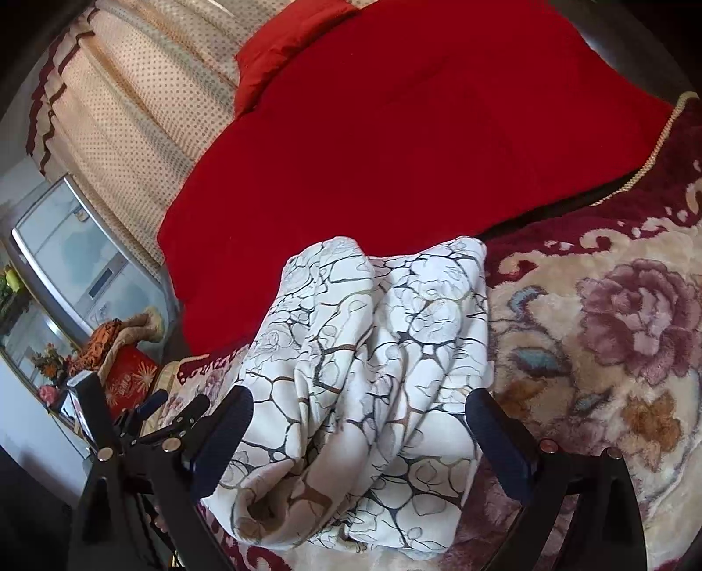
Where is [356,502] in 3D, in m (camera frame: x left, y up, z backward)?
(0.000, -0.122, -0.137)

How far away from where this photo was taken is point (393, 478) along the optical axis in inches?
5.89

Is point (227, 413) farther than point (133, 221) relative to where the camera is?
No

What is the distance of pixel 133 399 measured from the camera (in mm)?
633

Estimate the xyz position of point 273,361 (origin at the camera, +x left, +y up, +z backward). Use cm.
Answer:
(5.6, -3.6, -17.6)

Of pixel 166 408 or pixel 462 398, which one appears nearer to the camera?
pixel 462 398

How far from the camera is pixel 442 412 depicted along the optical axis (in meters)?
0.165

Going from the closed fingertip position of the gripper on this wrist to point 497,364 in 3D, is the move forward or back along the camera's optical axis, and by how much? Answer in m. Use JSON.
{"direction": "forward", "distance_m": 0.098}

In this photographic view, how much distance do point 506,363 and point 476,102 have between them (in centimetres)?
29.9

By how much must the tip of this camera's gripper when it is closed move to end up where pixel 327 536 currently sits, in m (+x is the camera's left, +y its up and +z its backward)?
(0.020, -0.120, -0.005)

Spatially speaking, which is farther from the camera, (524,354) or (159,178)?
(159,178)

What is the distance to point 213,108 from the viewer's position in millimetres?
571

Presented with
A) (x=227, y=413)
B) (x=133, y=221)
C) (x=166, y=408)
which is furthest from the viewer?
(x=133, y=221)

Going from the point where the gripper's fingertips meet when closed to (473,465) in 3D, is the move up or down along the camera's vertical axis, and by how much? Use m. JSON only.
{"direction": "down", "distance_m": 0.058}

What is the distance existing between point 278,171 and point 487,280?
381 mm

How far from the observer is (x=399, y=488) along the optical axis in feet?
0.470

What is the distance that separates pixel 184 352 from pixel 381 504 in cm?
87.8

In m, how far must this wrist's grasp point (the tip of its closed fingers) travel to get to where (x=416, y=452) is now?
0.075

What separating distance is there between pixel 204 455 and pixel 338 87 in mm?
457

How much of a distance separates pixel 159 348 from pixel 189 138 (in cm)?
79.0

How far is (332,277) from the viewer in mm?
225

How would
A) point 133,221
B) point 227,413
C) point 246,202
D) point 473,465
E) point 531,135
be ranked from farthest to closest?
point 133,221 > point 246,202 > point 531,135 > point 473,465 > point 227,413

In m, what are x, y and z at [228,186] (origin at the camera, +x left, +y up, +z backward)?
(0.273, 0.260, -0.491)

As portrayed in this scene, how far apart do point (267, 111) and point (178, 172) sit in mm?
608

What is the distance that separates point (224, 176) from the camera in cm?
48.9

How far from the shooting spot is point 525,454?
6.1cm

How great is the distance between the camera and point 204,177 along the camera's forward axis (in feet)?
1.725
